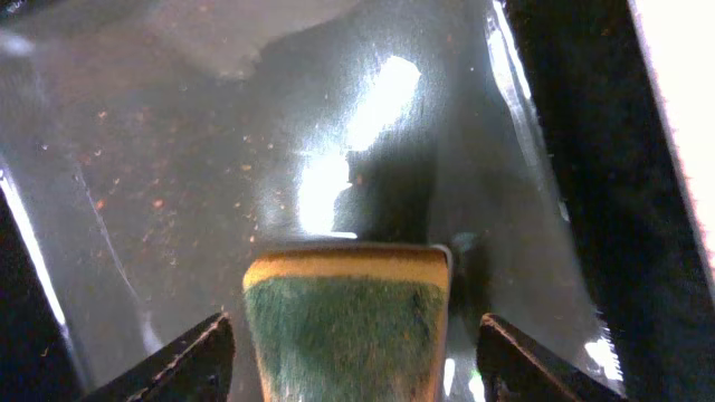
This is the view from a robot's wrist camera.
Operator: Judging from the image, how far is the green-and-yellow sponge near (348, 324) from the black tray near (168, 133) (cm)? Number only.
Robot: 8.5
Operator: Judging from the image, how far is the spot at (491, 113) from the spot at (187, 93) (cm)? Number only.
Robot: 9.7
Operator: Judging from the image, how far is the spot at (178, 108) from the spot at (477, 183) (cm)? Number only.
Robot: 9.9
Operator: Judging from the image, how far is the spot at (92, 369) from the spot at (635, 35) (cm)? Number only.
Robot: 18.4
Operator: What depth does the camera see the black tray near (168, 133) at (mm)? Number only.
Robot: 120
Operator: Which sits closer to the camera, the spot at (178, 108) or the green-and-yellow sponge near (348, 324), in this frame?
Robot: green-and-yellow sponge near (348, 324)
